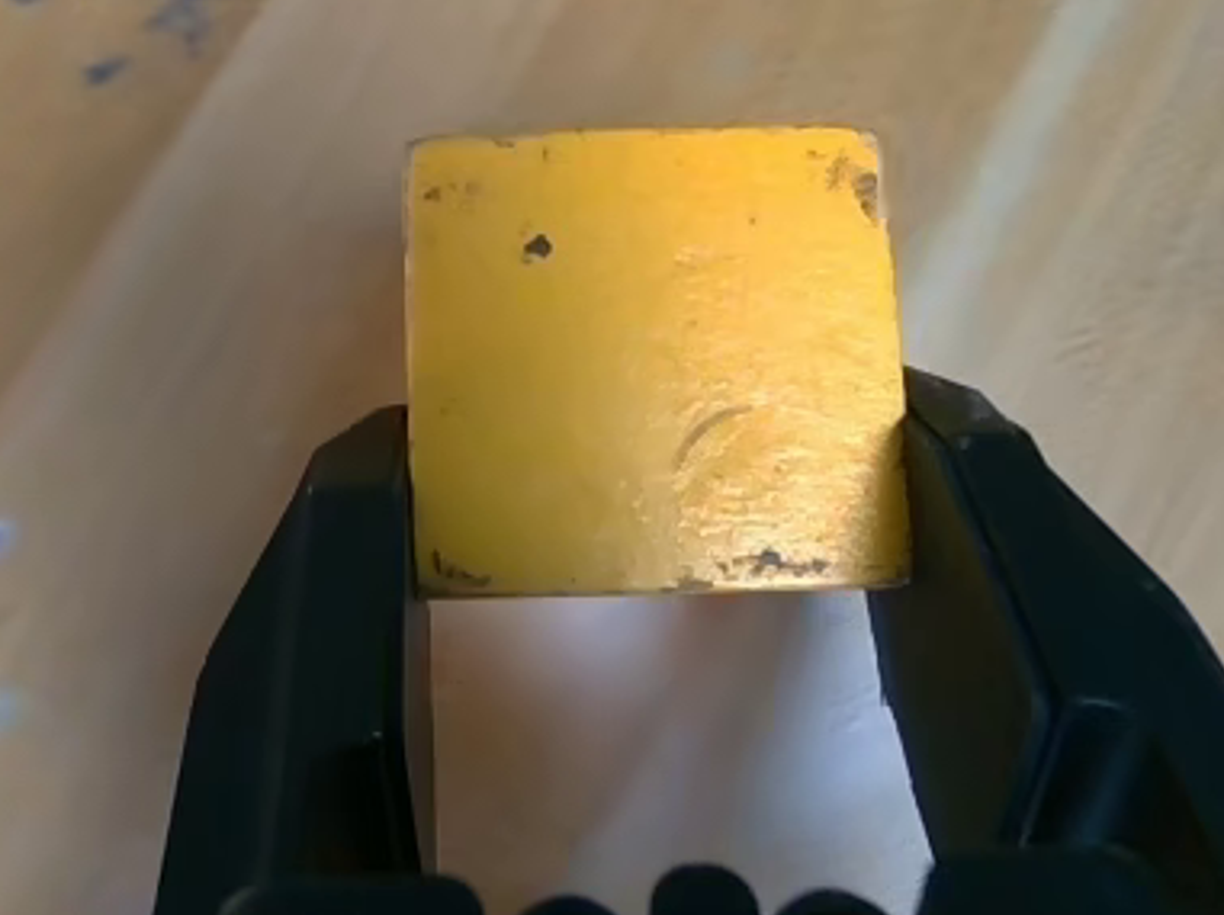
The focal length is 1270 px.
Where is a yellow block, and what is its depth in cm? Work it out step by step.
Pixel: (653, 332)
Edge pixels: (408, 366), (896, 356)
Apparent size = √((896 − 408)² + (366 − 356)²) = 488 px
Actual size ≈ 3.8 cm
Distance = focal length × actual size ÷ apparent size = 1270 × 3.8 ÷ 488 = 9.9 cm
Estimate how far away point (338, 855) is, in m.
0.08
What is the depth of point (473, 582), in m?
0.10
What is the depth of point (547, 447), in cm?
9.8
